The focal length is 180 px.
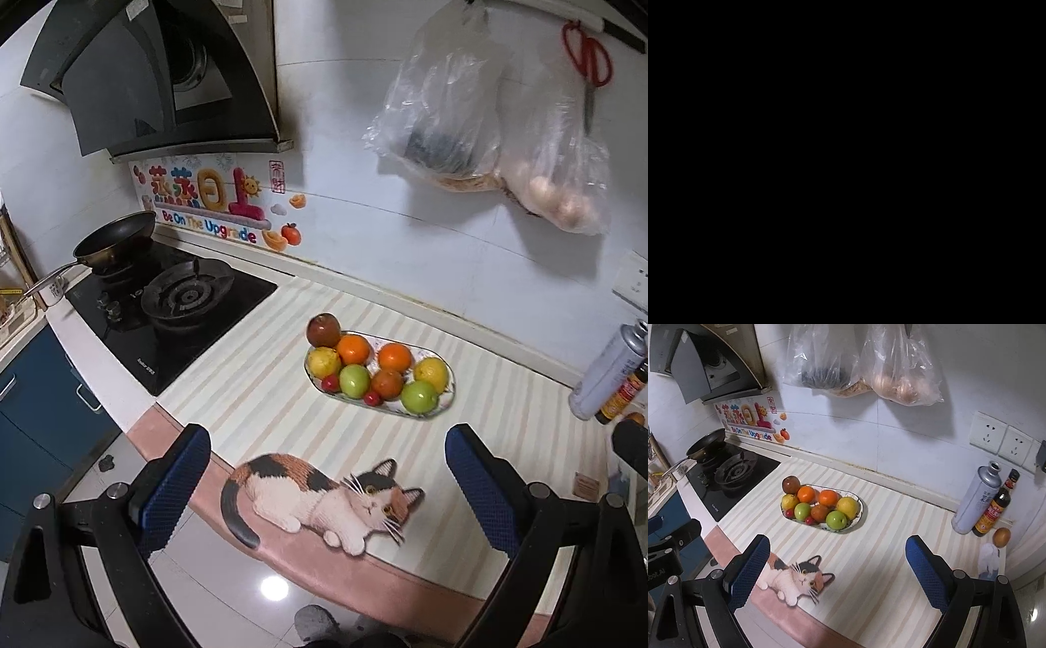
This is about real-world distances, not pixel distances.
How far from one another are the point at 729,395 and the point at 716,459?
1.435 feet

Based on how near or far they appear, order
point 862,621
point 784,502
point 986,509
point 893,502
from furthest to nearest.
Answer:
1. point 893,502
2. point 784,502
3. point 986,509
4. point 862,621

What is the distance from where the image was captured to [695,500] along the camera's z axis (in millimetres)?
661

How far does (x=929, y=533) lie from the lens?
48.3 centimetres

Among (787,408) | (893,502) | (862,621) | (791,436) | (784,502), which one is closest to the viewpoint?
(862,621)

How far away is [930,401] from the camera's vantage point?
0.953 feet

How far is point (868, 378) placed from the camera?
332mm

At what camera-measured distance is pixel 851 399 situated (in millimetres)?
477

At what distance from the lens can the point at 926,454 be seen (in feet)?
1.545

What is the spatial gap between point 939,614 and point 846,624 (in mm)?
235

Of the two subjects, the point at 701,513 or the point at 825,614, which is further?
the point at 701,513

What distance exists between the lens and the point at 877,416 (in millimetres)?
475

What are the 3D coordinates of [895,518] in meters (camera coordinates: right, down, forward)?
(0.152, 0.103, 0.533)

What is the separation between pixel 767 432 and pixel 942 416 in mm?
800

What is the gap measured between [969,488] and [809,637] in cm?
55.8

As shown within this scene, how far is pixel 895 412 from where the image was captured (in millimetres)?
437

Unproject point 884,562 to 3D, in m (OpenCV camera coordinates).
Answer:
(0.101, 0.205, 0.438)

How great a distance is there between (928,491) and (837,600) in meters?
0.428

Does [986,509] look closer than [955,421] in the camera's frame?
No

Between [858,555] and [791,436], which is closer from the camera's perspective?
[858,555]

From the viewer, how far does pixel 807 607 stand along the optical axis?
36.0cm

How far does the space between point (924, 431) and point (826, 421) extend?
1.081 feet

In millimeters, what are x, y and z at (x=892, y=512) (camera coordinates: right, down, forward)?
(147, 84, 552)
